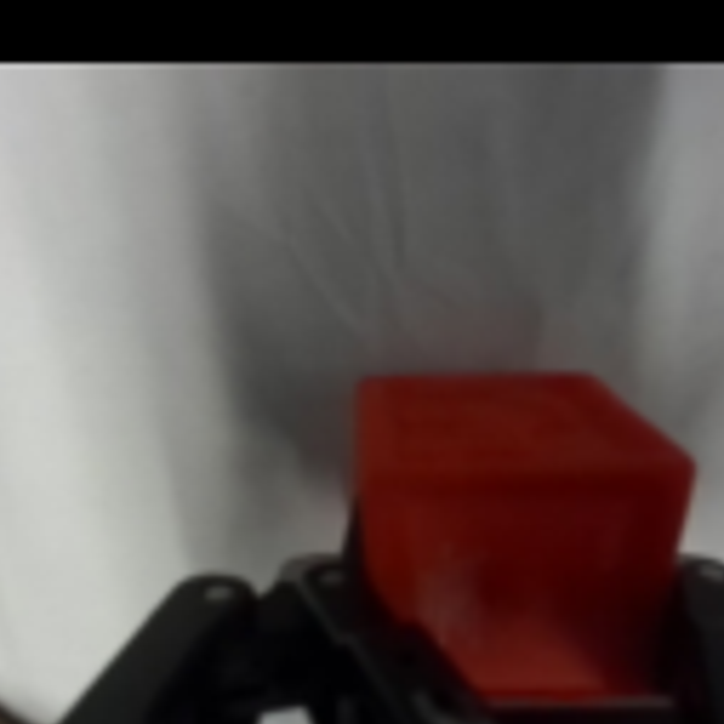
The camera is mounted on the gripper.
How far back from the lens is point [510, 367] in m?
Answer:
0.165 m.
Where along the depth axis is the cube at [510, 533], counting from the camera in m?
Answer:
Its depth is about 0.120 m.
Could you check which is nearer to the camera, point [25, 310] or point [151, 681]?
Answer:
Point [151, 681] sits closer.
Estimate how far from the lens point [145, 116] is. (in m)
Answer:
The camera is 0.152 m from point [145, 116].
